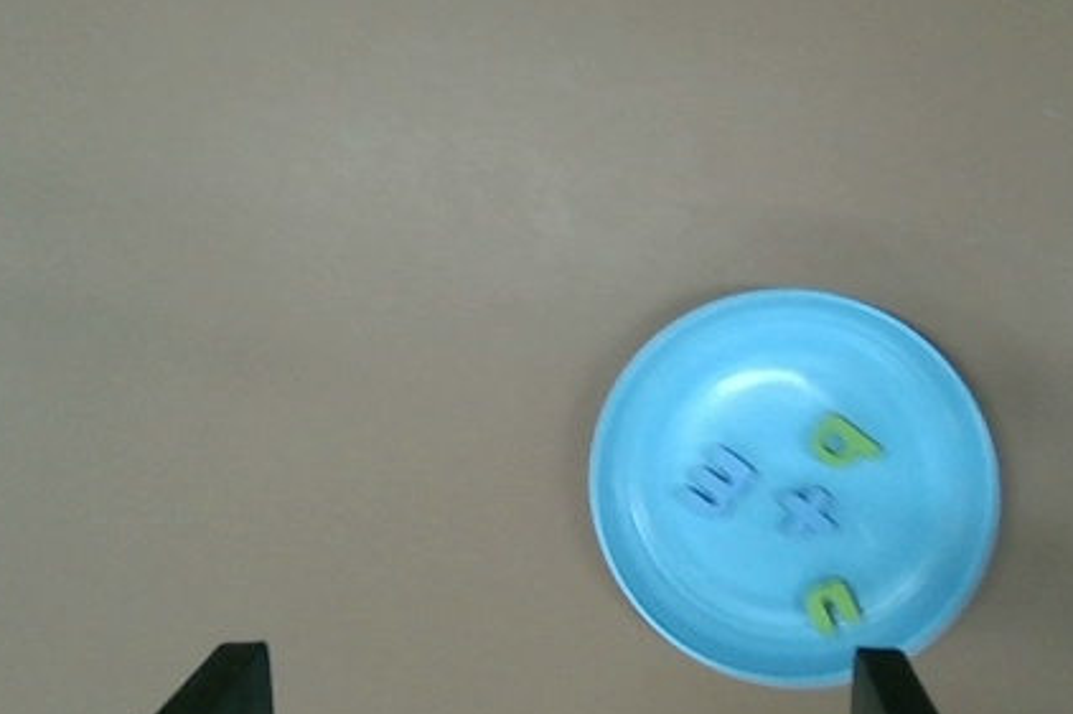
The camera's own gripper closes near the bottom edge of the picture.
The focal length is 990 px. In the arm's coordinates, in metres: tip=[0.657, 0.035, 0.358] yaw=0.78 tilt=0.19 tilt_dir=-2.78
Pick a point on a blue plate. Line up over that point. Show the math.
Blue plate: pixel (690, 598)
Going straight down, the gripper lands at: (725, 441)
Gap right in the image ≈ -0.019 m
Gap up in the image ≈ -0.082 m
Image right, in the arm's axes = (cos(yaw), sin(yaw)) = (cos(0.78), sin(0.78)) = (0.711, 0.703)
Image up, in the arm's axes = (-sin(yaw), cos(yaw)) = (-0.703, 0.711)
Move = gap right × image right + gap up × image up = -0.019 × (0.711, 0.703) + (-0.082) × (-0.703, 0.711) = (0.044, -0.072) m
Target = tip + move = (0.657, 0.035) + (0.044, -0.072) = (0.701, -0.037) m
Length of the move = √(0.044² + (-0.072)²) = 0.084 m
Lined up already (within 0.02 m)? 0.084 ≥ 0.02, so no
